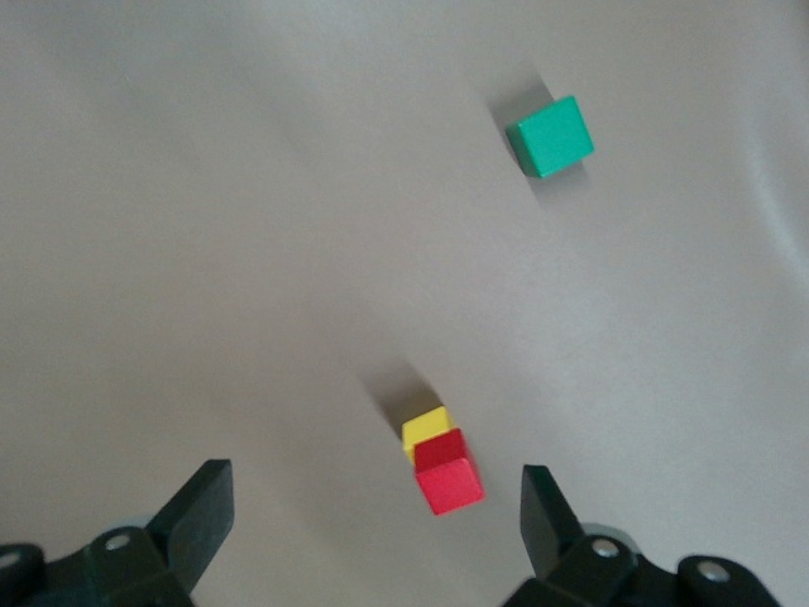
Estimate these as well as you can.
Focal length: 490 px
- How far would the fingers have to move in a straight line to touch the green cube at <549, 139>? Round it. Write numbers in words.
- thirty-four centimetres
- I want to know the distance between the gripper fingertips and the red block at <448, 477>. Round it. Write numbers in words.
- twenty-eight centimetres
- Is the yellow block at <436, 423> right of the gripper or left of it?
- right
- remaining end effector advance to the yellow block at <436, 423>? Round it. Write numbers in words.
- thirty-three centimetres
